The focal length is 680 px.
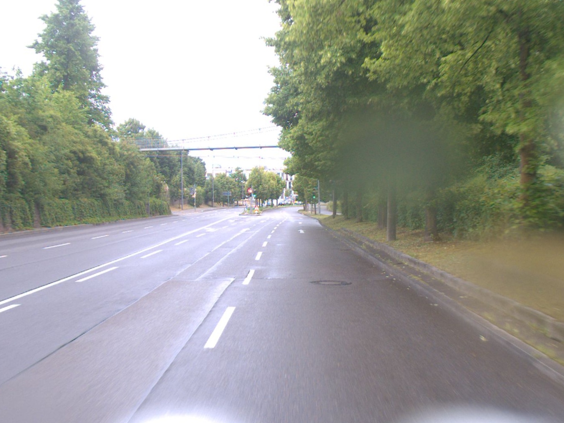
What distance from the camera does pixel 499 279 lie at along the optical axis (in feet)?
35.2

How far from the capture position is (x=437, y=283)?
12251 mm

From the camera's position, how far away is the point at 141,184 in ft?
194

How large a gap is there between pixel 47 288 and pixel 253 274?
15.0 feet

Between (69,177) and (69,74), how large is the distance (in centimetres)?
2846

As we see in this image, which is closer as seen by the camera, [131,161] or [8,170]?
[8,170]

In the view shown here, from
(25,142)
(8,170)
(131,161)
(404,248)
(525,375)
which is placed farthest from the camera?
(131,161)

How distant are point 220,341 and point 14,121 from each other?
88.8ft

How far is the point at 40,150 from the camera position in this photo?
113 feet

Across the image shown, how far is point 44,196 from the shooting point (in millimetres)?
34989

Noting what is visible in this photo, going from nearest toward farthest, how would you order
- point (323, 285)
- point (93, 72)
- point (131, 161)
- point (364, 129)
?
point (323, 285) → point (364, 129) → point (131, 161) → point (93, 72)

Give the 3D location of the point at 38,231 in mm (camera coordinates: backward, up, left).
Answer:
(-32135, -867, 11222)

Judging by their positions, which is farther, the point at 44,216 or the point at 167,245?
the point at 44,216

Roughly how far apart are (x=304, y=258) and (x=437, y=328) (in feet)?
36.2

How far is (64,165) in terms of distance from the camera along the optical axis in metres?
38.6

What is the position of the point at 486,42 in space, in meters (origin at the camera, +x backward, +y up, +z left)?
(-12.49, 3.00, -3.80)

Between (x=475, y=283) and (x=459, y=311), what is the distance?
3.93ft

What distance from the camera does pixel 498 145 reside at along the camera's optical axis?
18.7 m

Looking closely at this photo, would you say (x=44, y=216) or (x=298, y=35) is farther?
(x=44, y=216)

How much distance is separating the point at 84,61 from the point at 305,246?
47821 mm

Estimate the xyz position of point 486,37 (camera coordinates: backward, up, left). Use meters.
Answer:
(-12.32, 3.04, -3.76)

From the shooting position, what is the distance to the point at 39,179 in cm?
3414

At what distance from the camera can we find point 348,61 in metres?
16.9
